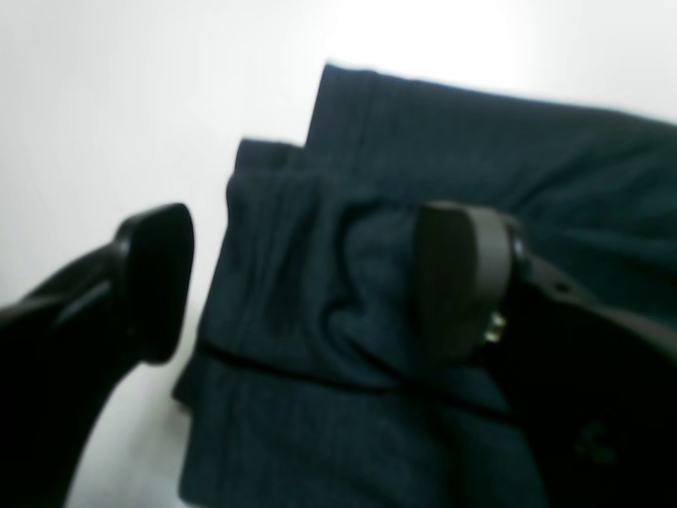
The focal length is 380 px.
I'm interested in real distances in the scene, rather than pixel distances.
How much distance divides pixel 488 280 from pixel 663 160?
12.4 cm

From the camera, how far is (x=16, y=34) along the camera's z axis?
0.198 metres

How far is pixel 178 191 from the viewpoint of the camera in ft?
0.558

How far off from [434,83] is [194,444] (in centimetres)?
18.0

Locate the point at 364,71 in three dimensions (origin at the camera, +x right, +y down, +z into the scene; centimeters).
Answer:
(1.1, -7.8, 16.6)

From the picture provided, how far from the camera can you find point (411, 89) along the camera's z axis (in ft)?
0.536

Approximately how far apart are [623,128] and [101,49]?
23.8 cm

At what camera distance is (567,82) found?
0.509 feet

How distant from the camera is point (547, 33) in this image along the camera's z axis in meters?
0.159

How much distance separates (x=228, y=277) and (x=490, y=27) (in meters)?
0.150

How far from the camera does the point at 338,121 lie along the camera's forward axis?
0.165 metres

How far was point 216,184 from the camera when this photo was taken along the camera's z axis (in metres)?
0.168

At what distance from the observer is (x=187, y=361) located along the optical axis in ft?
0.532

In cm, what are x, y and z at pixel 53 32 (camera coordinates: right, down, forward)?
(-15.4, -12.0, 19.4)

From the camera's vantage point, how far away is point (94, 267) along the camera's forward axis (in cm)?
7.2

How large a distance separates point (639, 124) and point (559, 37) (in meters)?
0.046

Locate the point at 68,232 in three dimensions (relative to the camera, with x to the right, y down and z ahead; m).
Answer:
(-0.131, -0.011, 0.176)

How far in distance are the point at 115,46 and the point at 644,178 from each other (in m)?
0.243
